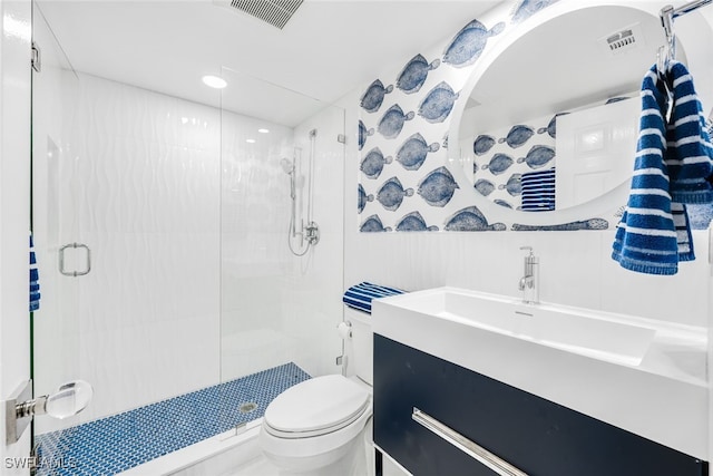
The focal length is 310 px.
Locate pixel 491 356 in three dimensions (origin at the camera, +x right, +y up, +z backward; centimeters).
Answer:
(37, -32, -83)

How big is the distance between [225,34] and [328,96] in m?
0.83

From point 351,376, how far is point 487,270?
108 centimetres

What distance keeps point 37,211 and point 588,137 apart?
6.46ft

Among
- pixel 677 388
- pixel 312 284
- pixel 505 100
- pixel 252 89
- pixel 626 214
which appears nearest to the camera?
pixel 677 388

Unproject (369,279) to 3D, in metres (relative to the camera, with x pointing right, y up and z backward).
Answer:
(0.08, -0.27, -1.97)

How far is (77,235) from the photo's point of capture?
1.89 m

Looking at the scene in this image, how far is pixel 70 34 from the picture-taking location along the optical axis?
5.18ft

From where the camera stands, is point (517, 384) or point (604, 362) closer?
point (604, 362)

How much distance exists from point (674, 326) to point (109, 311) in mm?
2834

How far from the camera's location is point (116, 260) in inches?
81.5

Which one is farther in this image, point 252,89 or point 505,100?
point 252,89

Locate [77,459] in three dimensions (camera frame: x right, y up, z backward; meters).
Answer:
(-1.47, -1.16, -1.60)

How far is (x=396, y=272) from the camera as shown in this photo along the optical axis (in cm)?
180

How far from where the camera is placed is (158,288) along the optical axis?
221 cm

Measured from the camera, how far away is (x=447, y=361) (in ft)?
3.11

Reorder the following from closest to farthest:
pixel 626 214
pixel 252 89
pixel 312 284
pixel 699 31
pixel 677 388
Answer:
pixel 677 388
pixel 626 214
pixel 699 31
pixel 252 89
pixel 312 284

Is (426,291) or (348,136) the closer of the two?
(426,291)

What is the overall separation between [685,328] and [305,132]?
211 centimetres

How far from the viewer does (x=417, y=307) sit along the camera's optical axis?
1.27 metres

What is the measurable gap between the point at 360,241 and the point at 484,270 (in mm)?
883

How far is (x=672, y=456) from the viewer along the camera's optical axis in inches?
22.7

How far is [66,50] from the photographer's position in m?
1.71
